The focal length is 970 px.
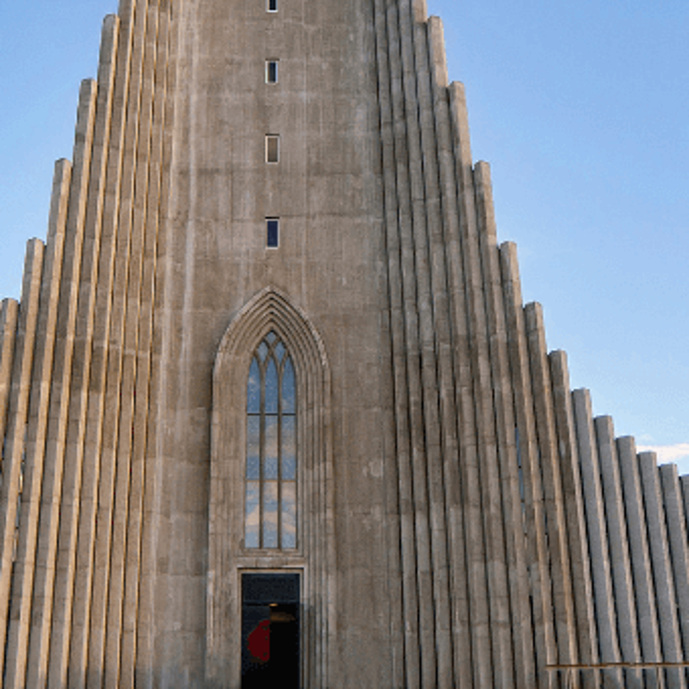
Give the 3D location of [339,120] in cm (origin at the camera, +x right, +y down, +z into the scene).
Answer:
(-19, -775, 3289)

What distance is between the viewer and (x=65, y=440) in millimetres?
28293

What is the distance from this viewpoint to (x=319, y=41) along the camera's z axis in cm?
3372

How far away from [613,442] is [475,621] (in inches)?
259

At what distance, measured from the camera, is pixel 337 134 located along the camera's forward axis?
107 ft

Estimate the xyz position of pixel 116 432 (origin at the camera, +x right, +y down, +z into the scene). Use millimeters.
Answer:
(-6861, 2584, 29114)

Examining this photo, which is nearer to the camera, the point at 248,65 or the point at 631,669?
the point at 631,669

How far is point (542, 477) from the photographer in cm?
2861

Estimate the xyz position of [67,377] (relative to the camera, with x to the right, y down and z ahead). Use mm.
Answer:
(-8190, 948, 28417)

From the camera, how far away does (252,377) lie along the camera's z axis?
1232 inches

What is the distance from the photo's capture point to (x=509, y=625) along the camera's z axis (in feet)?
91.5

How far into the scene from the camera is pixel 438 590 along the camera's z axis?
1132 inches

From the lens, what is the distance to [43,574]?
27.5m

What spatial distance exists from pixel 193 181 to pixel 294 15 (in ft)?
24.2

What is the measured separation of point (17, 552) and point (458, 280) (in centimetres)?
1501

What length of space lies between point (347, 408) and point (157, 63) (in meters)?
13.4

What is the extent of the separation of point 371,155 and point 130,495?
532 inches

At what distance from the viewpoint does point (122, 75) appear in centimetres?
3113

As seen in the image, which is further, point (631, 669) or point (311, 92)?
point (311, 92)

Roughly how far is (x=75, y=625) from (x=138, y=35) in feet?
61.9
